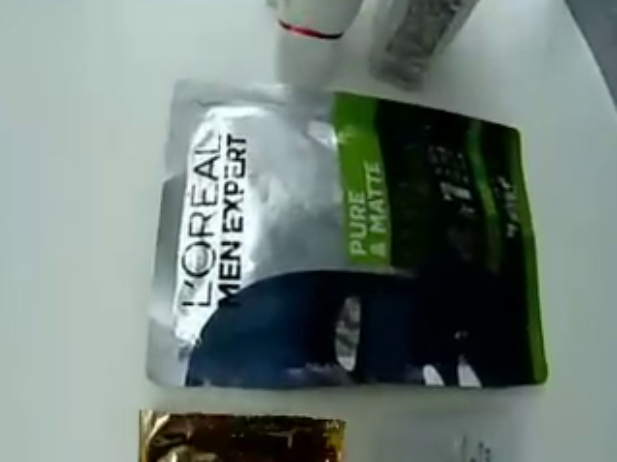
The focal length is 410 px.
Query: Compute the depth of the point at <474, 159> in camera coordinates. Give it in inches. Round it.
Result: About 7 inches from the camera.
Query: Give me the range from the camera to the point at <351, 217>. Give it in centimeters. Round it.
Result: 15 centimeters, roughly.
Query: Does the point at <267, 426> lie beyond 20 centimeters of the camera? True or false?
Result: False
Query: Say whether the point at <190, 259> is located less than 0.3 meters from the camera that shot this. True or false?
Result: True
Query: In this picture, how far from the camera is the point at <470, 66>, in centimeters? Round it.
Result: It's about 20 centimeters away.
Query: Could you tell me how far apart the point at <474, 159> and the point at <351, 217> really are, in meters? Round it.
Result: Around 0.07 meters.
